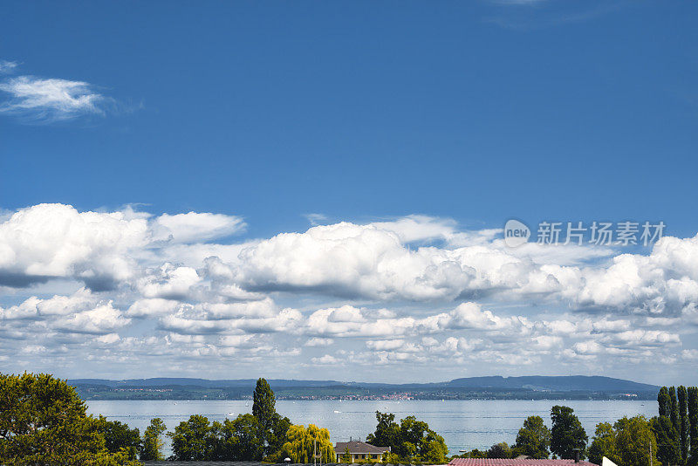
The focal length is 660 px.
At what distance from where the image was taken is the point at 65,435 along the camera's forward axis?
1752 inches

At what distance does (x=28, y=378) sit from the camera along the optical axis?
46125 mm

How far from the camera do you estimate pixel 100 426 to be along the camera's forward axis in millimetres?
48031

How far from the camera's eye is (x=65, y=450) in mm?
44406

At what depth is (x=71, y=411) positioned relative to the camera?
46188 millimetres

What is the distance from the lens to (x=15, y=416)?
4447cm

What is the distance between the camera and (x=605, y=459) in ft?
209

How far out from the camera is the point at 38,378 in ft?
152

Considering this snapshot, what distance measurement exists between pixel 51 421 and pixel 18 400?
2.68 m

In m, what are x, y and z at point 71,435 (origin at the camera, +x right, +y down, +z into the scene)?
(-18.86, 13.75, 44.75)

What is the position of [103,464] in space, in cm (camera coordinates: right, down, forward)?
(-1706, 1609, 4566)

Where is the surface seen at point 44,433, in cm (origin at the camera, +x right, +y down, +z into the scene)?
(-2030, 1337, 4388)

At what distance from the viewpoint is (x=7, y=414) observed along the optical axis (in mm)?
44188

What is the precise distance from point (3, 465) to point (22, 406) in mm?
3961

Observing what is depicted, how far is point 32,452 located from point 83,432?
129 inches
